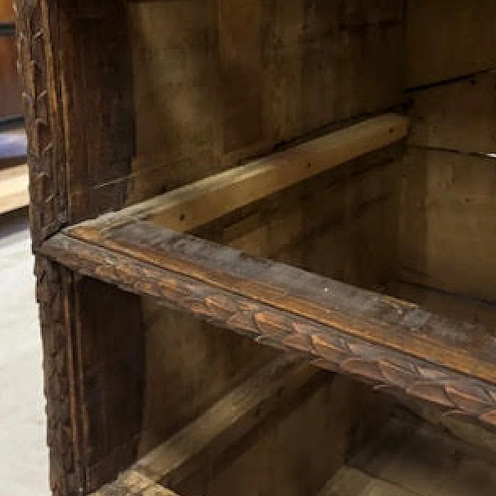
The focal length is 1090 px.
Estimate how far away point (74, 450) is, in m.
0.819
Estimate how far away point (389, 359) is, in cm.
65.1
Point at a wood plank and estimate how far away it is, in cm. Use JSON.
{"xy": [265, 176], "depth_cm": 92.8}
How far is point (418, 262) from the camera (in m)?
1.165
